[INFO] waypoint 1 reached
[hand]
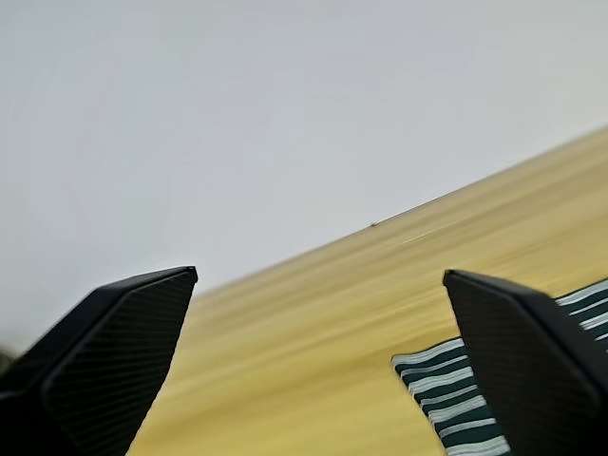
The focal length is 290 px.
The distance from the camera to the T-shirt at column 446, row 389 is 26.2 cm.
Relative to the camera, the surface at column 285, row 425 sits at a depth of 28.7 cm.
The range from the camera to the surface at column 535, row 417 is 5.7 cm.
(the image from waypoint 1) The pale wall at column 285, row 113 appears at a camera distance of 54.7 cm.
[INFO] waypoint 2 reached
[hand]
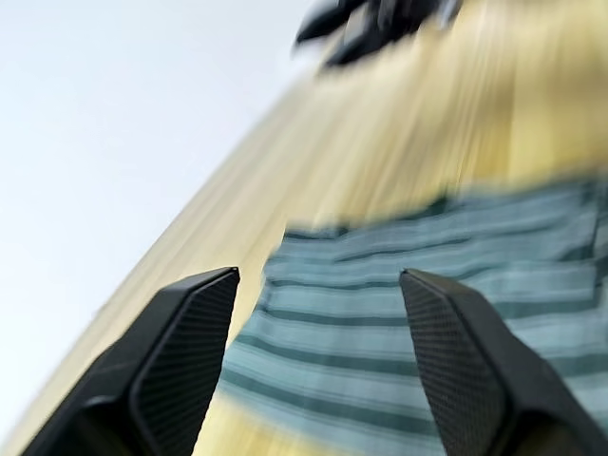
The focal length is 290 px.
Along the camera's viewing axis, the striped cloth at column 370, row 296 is 26.4 cm out.
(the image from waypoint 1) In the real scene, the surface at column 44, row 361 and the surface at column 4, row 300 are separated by 99.4 cm, point to point.
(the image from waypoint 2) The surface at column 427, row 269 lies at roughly 25.0 cm from the camera.
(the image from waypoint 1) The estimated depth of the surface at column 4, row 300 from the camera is 71.5 cm.
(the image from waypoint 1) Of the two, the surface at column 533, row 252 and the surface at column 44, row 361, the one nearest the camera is the surface at column 44, row 361.
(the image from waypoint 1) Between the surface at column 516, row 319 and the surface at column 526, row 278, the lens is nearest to the surface at column 516, row 319.
